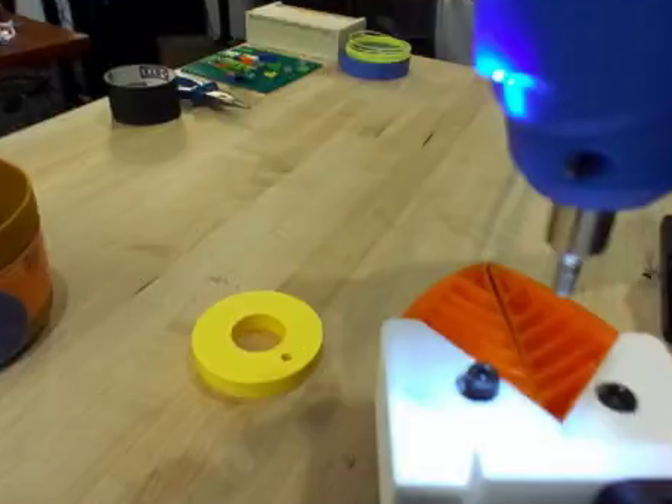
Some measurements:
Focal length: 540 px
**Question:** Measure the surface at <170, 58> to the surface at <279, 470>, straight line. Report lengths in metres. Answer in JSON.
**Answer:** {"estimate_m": 1.83}

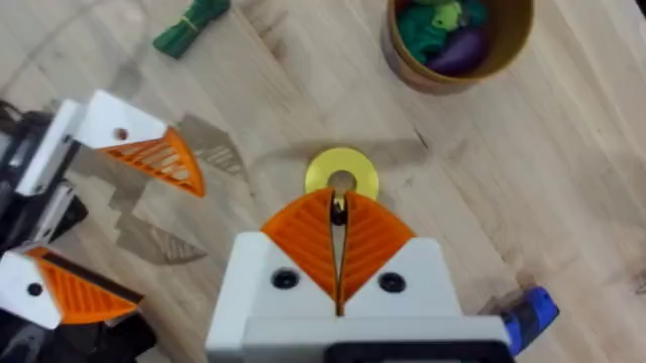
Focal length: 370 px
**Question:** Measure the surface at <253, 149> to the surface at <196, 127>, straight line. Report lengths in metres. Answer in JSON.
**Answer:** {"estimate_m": 0.07}

